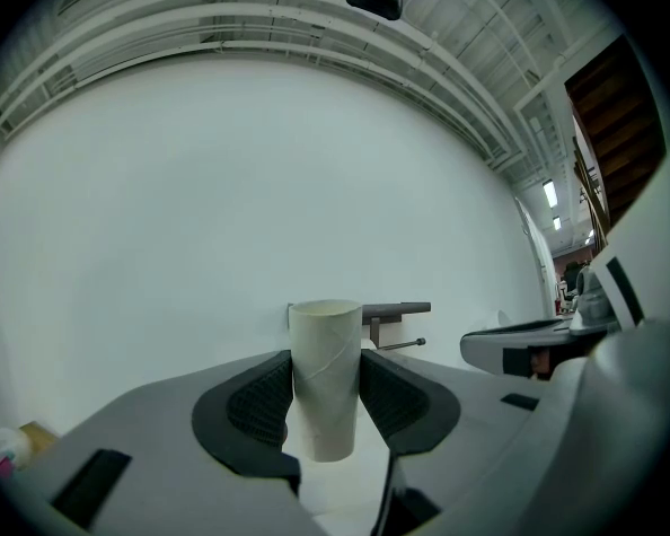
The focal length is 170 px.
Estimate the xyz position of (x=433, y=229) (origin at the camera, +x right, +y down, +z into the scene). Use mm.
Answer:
(363, -141, 576)

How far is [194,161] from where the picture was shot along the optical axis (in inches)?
12.38

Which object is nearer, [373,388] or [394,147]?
[373,388]

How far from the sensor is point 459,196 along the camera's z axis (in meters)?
0.771

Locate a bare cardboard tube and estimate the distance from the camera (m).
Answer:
[326, 332], 0.095 m

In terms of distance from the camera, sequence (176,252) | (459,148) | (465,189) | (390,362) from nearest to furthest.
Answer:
1. (390,362)
2. (176,252)
3. (465,189)
4. (459,148)

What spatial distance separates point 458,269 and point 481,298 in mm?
196

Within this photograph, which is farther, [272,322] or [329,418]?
[272,322]

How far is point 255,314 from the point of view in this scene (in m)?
0.293

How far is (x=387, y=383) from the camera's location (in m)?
0.080

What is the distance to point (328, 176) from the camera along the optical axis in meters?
0.454

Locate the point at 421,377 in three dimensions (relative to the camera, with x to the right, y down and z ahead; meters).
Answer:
(0.040, 0.050, 0.066)

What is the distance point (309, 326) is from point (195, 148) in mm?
569

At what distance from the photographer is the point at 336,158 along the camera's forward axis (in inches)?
19.51

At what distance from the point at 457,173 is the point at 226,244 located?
1.282 metres

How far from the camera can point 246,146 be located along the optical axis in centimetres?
38.7

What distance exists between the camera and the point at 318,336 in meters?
0.095

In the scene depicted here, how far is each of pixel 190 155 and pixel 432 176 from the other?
0.955 meters
